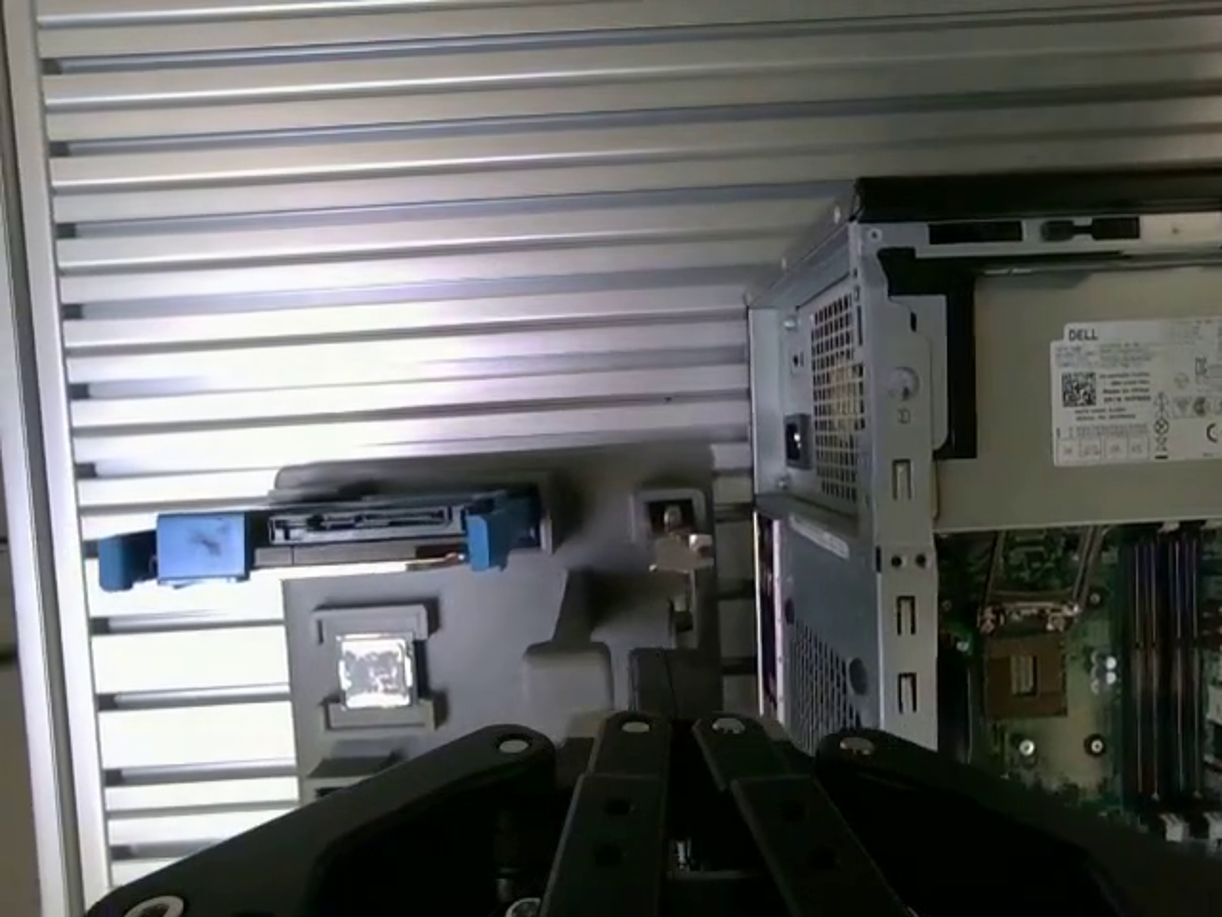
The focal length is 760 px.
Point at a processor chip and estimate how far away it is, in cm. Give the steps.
Location: (375, 663)
Endpoints: (338, 671), (413, 671)
Size in the image = 413 - 338 = 75 px
Actual size ≈ 3.6 cm
Depth = focal length · actual size / size in the image = 760 · 3.6 / 75 = 36.5 cm
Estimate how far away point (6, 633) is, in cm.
43.7
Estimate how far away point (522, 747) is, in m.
0.11
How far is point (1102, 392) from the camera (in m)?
0.22
